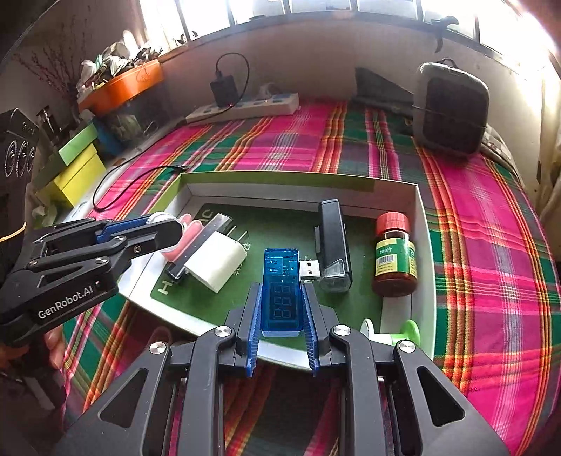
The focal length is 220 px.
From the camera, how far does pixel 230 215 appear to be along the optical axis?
0.209 m

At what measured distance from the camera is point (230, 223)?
19.3 centimetres

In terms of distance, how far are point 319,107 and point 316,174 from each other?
11.54 inches

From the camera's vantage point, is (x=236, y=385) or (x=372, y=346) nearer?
(x=372, y=346)

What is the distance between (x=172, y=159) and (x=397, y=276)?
0.373m

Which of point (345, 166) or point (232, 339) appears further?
point (345, 166)

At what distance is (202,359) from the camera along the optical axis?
0.062 m

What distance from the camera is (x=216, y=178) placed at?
0.690 feet

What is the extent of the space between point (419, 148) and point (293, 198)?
0.217m

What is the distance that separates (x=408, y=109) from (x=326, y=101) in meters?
0.177

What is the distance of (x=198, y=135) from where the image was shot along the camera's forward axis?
377mm

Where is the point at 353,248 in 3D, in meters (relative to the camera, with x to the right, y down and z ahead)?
(0.059, 0.010, 0.164)

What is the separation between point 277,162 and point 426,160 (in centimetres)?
20.2

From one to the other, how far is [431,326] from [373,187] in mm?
118

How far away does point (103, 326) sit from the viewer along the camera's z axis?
0.151 m

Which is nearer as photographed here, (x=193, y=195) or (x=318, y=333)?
(x=318, y=333)

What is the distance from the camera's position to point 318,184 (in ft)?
0.590

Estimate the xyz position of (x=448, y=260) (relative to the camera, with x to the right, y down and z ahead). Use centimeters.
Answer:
(14.4, 2.1, 14.0)

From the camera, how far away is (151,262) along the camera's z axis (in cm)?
18.8

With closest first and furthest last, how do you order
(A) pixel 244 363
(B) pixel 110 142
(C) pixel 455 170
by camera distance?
1. (A) pixel 244 363
2. (C) pixel 455 170
3. (B) pixel 110 142

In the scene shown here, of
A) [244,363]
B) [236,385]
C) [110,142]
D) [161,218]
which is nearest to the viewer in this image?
[244,363]

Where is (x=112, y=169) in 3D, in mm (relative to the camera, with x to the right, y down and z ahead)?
(-402, -160, 389)

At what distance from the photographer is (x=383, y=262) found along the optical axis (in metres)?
0.123
